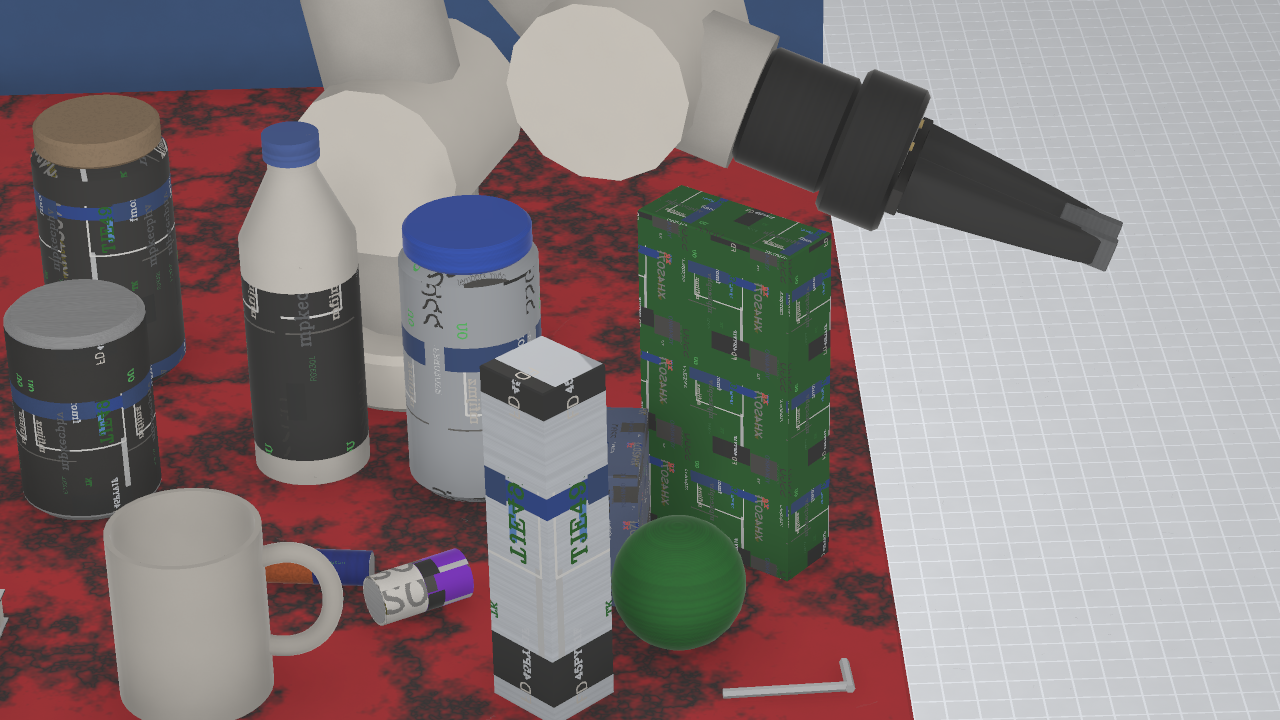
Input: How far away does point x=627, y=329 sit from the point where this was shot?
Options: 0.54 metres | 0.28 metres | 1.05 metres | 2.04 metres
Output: 2.04 metres
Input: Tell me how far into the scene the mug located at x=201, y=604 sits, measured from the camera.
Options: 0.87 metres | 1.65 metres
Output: 1.65 metres
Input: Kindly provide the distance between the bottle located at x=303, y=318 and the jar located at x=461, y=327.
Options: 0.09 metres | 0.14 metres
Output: 0.09 metres
